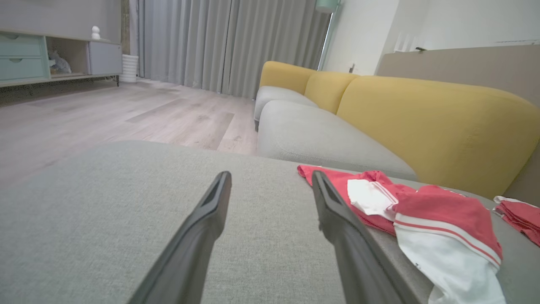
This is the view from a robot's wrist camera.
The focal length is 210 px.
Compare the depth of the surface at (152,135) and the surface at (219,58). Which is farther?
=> The surface at (219,58)
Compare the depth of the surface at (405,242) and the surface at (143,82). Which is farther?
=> The surface at (143,82)
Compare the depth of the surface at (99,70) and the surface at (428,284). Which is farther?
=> The surface at (99,70)
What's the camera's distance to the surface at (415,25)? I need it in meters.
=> ~1.61 meters
